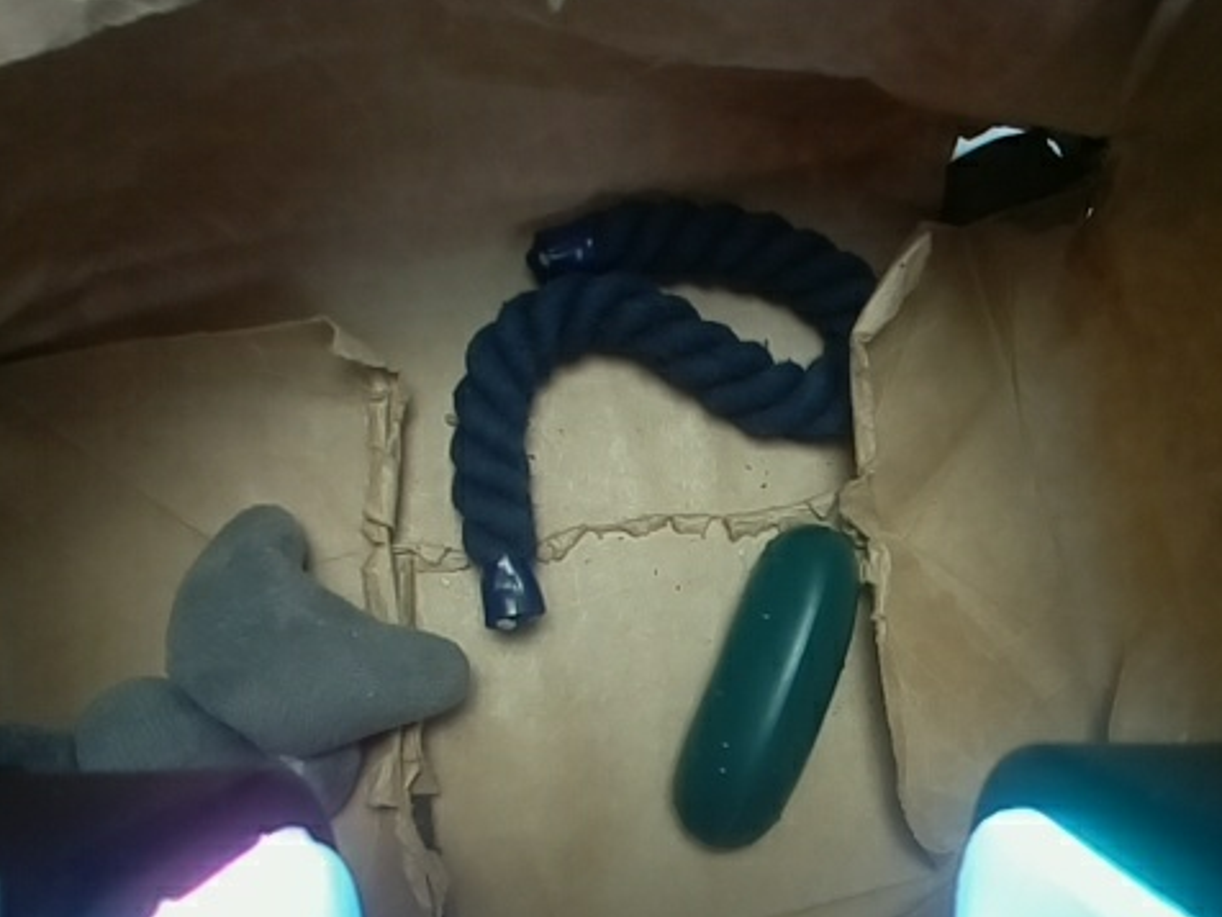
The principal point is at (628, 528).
Taking the camera as the origin, where is the grey plush elephant? Express it as x, y, z in mm along x right, y up, z backward.
Answer:
-62, -20, -150
Hey, could you tell me where the plastic pickle sits relative to the gripper camera? Give me x, y, z in mm, with the axes defined as x right, y up, z backward.
Answer:
29, -33, -175
